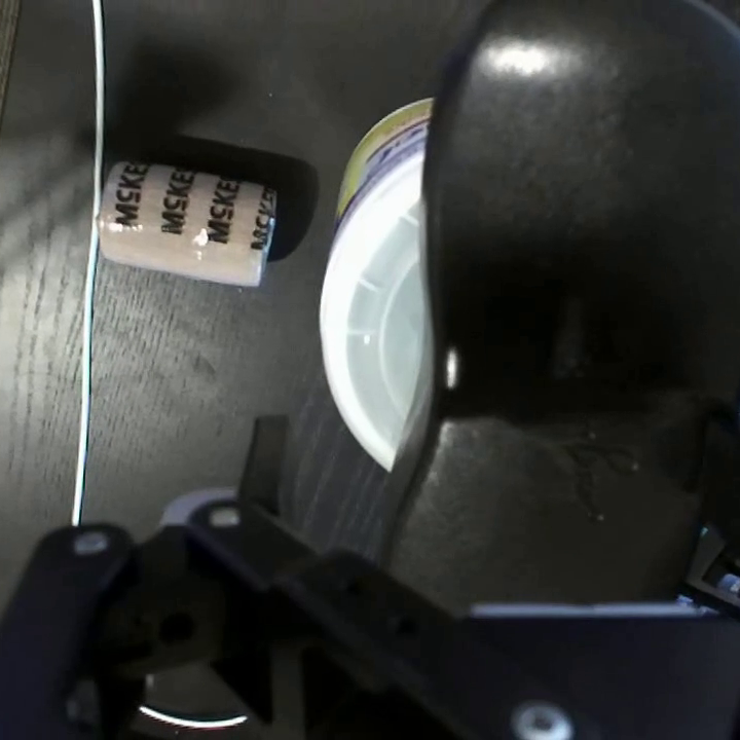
| width (the brown packet) (cm) | 5 |
| the brown packet measured length (cm) | 8 |
| closer one (the black eyeglass case, the dark desk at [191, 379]) | black eyeglass case |
| closer to viewer the white wipes tub vs the brown packet | white wipes tub |
